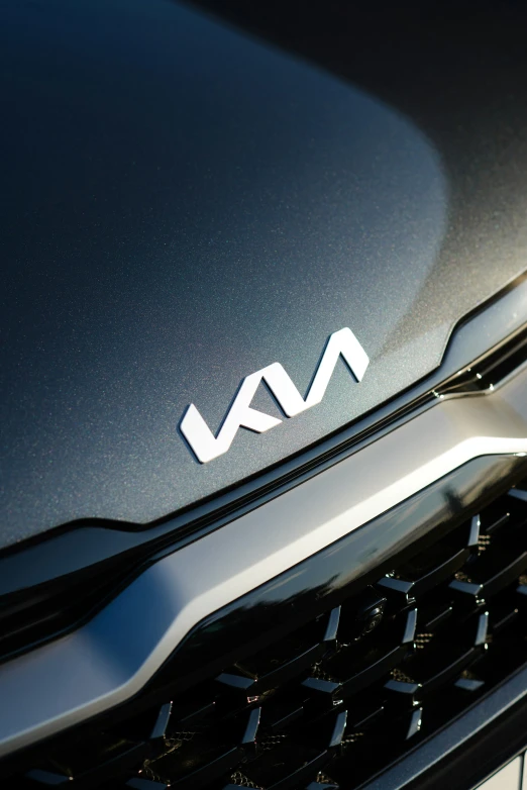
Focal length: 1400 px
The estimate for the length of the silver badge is 15.5 cm.
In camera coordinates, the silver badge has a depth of 110.2 cm.
